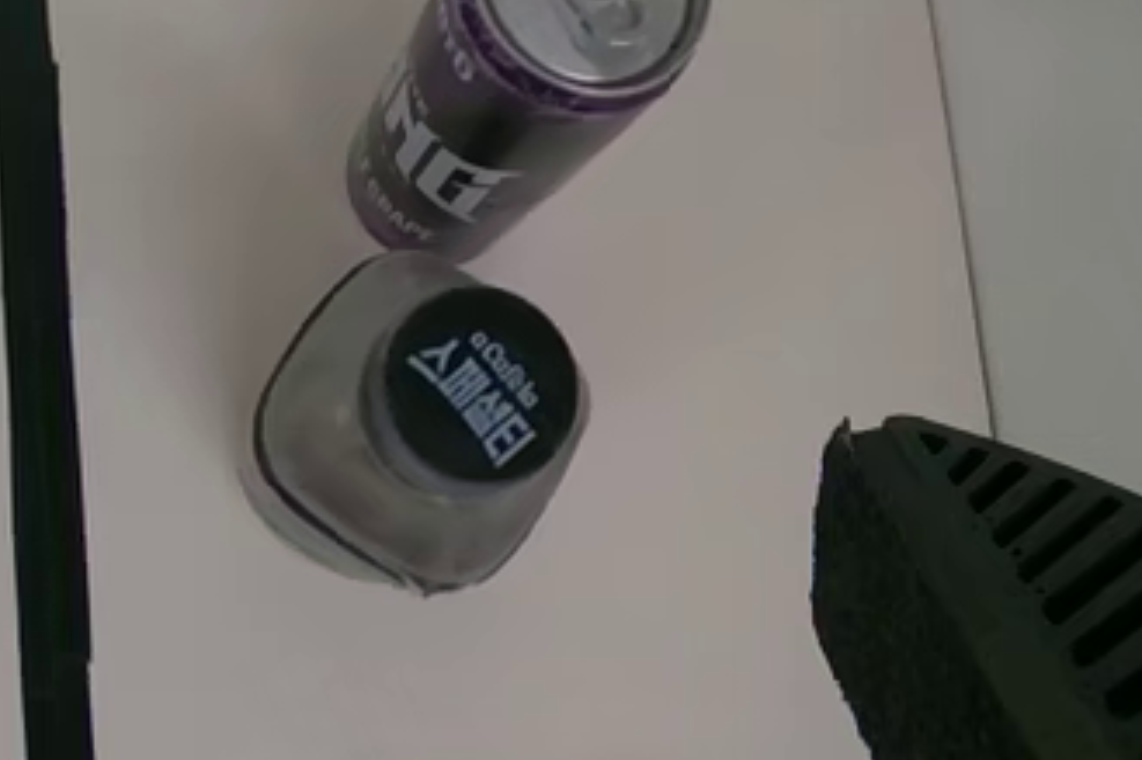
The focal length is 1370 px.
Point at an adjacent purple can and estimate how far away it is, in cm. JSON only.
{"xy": [567, 8], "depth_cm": 28.8}
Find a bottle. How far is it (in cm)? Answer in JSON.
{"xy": [421, 411], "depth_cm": 25.3}
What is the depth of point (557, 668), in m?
0.419
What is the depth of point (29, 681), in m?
0.384
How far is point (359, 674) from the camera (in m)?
0.405
